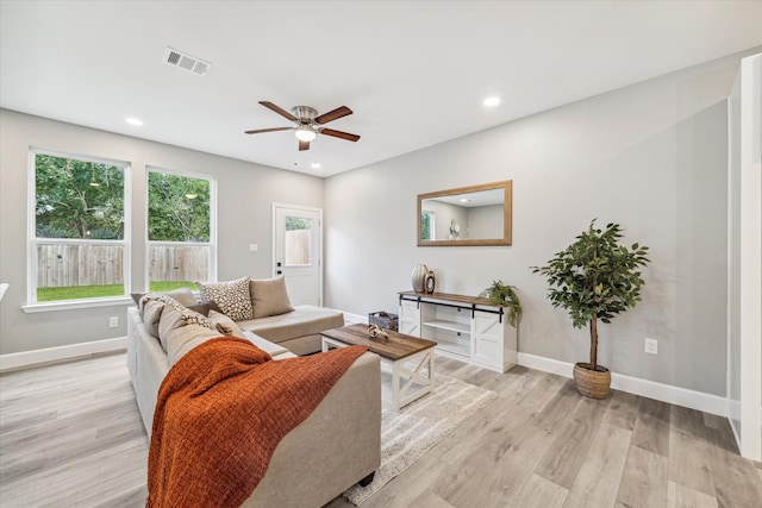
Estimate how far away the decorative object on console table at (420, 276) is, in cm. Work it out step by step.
Endpoints: (421, 263), (416, 292)
Actual span ≈ 39.1 cm
Span in pixels = sqrt((421 - 416)^2 + (292 - 263)^2) = 29 px
Focal length ≈ 300 px
Depth = focal length * actual span / span in pixels = 300 * 39.1 / 29 = 404.5 cm
